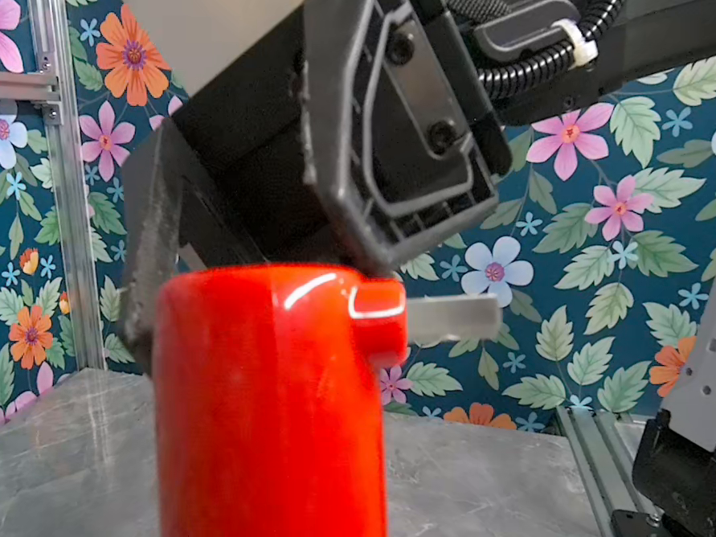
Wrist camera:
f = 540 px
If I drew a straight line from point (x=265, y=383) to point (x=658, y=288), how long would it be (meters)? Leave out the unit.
0.762

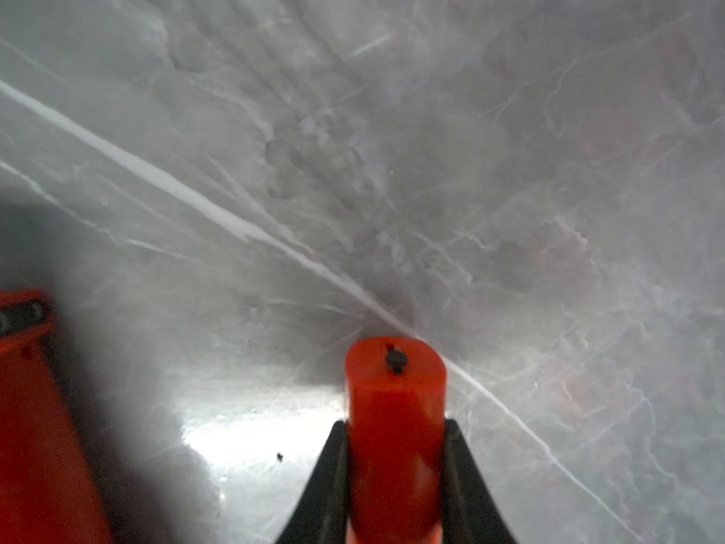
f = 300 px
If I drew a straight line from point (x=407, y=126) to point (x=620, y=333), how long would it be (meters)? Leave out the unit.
0.118

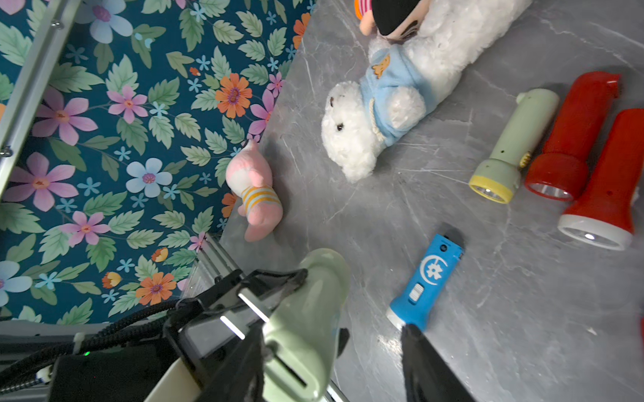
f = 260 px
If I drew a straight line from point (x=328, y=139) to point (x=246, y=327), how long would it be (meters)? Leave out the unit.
0.283

